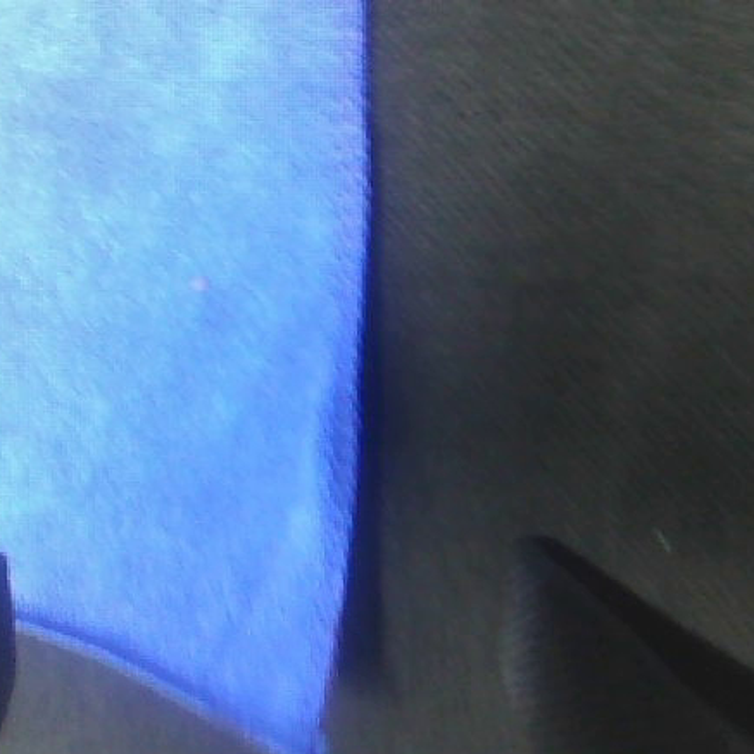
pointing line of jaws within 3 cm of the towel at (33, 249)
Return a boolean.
False
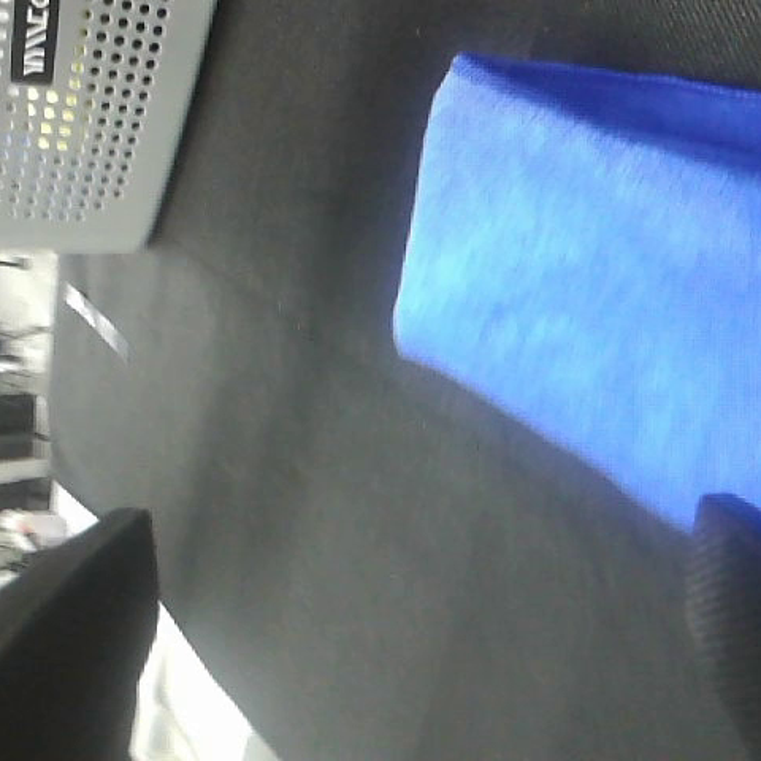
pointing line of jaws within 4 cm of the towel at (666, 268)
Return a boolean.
False
